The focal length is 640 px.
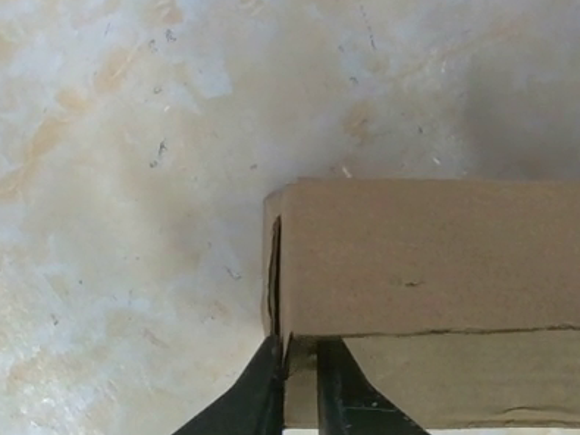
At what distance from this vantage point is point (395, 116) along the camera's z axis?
23.6cm

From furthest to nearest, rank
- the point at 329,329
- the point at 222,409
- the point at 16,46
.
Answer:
1. the point at 16,46
2. the point at 329,329
3. the point at 222,409

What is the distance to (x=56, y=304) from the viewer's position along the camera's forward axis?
23.6 cm

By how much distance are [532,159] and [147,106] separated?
0.144m

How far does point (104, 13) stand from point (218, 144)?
59mm

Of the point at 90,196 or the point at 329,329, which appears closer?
the point at 329,329

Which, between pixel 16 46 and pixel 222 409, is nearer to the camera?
pixel 222 409

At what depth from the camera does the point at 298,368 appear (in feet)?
0.415

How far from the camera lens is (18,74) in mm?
229

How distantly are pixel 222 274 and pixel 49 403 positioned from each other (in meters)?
0.083

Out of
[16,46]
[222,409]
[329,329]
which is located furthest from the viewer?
[16,46]

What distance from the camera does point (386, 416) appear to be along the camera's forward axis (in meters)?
0.093

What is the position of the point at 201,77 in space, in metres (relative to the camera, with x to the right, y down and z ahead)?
(-0.031, -0.050, 0.232)

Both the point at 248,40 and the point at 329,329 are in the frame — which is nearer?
the point at 329,329

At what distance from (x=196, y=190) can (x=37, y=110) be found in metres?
0.062

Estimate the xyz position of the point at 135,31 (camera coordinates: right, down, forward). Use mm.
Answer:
(-54, -65, 229)

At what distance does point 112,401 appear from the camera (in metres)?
0.240

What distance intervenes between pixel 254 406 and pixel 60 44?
0.578 ft

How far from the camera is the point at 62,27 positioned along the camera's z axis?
22.8 centimetres

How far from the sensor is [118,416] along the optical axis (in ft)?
0.790

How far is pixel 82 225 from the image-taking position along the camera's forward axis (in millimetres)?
234

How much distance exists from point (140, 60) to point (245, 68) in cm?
3.7

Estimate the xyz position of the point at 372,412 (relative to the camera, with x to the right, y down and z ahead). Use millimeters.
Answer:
(13, 30, 95)
